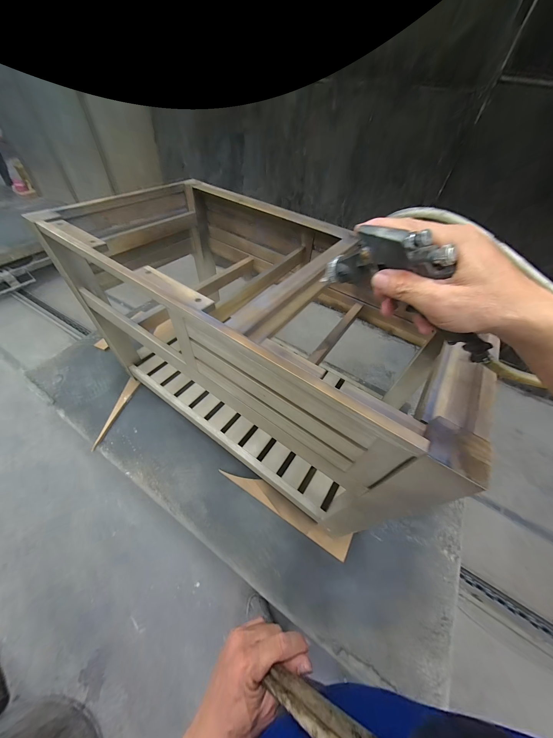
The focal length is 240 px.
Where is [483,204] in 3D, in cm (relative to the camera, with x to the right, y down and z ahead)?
(121.4, -96.4, 138.7)

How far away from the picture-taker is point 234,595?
1034 mm

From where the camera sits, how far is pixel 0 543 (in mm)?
1083

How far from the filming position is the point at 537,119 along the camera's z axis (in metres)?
1.07

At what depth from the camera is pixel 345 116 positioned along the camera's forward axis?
1.30 m

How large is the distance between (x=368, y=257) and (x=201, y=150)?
2.43 m

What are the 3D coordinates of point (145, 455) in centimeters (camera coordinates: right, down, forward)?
(-55.6, 36.5, 100.2)

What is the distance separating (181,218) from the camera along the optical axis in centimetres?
103.3

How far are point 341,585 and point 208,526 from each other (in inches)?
19.50

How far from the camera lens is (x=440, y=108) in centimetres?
117.3

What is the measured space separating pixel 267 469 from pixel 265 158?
6.610 ft

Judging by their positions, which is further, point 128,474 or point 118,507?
point 118,507

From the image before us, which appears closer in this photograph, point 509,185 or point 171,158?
point 509,185

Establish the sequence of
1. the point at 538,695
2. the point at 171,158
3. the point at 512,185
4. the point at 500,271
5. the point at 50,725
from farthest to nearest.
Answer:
the point at 171,158, the point at 512,185, the point at 538,695, the point at 50,725, the point at 500,271

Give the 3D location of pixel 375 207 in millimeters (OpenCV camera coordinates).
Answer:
(660, -1078, 1577)

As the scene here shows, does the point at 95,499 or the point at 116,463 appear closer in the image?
the point at 116,463

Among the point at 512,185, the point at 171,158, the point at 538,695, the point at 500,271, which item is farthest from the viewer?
the point at 171,158

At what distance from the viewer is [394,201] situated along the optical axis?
1.52 metres

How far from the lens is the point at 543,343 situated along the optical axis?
183 mm

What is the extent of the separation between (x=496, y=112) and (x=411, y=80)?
0.43 m

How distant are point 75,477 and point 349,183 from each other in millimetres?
2388

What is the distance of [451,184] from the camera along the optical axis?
53.29 inches

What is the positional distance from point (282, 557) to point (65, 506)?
116.4 centimetres
